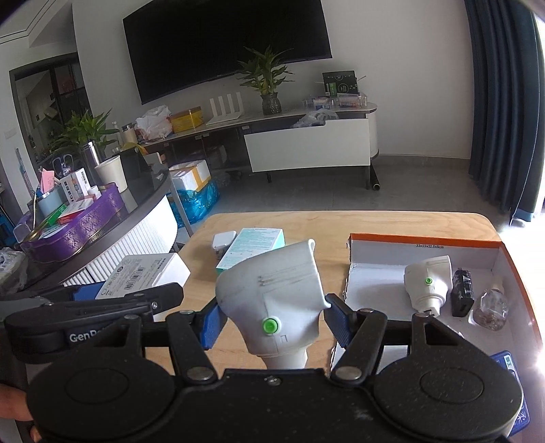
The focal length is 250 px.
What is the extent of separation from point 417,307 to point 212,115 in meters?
1.695

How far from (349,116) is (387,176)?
1.628 feet

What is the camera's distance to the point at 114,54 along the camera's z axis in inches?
52.95

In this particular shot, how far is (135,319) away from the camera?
84 mm

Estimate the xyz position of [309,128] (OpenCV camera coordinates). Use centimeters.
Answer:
(15.8, -50.7, 108.0)

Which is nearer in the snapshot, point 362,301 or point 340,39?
point 362,301

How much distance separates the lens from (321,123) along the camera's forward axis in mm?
1080

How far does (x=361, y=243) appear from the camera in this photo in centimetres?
32.0

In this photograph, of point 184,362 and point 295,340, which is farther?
point 295,340

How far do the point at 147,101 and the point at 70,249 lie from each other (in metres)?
1.663

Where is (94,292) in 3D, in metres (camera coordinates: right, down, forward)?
(-0.159, 0.046, 0.181)

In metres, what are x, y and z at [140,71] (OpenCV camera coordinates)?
(-0.988, -1.249, 1.388)

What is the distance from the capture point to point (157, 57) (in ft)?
4.304

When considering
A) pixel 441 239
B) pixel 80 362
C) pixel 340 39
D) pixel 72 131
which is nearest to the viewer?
pixel 80 362

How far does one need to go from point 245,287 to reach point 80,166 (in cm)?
85.4

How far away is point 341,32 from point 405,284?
1490 mm

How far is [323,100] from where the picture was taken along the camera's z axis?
1.173 m

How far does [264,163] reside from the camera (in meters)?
1.249

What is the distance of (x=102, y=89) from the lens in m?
1.565

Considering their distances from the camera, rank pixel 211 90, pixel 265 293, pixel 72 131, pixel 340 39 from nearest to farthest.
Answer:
pixel 265 293 < pixel 72 131 < pixel 340 39 < pixel 211 90

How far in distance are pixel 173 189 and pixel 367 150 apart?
2.787 feet

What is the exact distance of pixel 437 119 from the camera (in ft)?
3.995

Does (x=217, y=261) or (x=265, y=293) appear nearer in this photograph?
(x=265, y=293)
